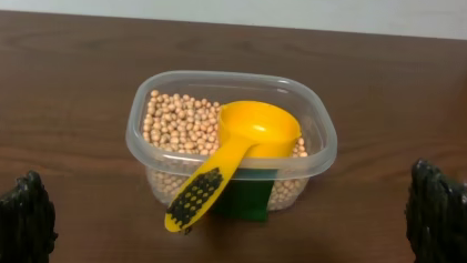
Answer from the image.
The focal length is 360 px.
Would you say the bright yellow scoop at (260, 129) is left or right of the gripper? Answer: right
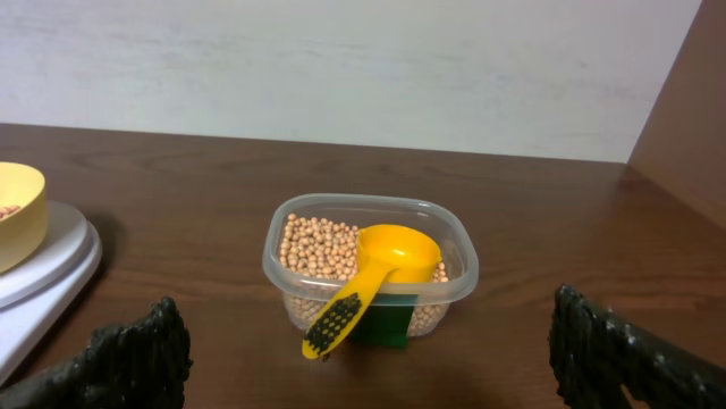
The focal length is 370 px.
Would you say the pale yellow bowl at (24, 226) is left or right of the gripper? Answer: left
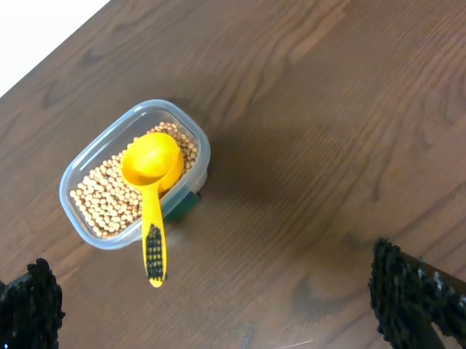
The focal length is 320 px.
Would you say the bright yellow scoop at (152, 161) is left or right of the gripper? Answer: left
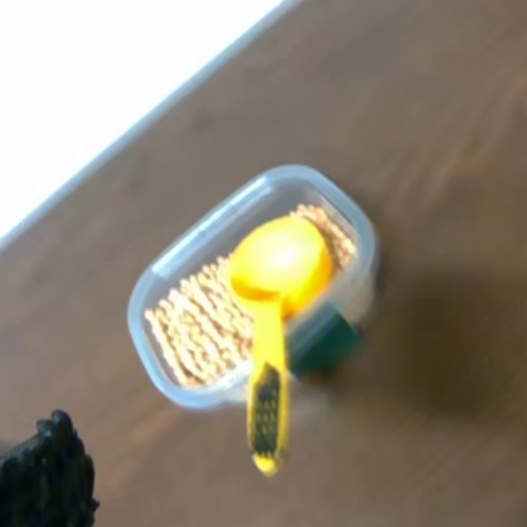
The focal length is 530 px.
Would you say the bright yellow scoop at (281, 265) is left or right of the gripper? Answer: left
